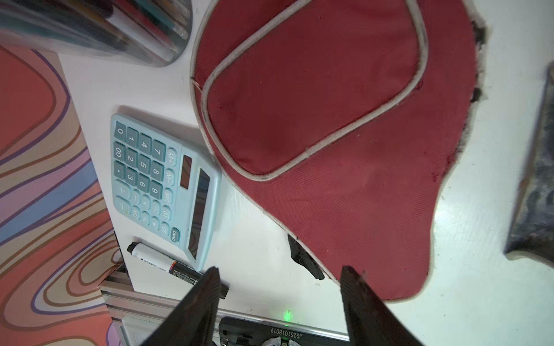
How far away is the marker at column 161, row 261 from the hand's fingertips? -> about 24.1 centimeters
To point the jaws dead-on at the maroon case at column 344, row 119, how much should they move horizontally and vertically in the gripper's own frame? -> 5.6 centimeters right / 5.0 centimeters up
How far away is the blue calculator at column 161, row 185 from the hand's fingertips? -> about 17.0 centimeters
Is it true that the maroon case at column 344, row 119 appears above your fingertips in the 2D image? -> yes
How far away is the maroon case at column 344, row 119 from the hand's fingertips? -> about 12.5 centimeters
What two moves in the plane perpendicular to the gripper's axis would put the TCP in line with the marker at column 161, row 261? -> 15.9 centimeters left / 13.5 centimeters down
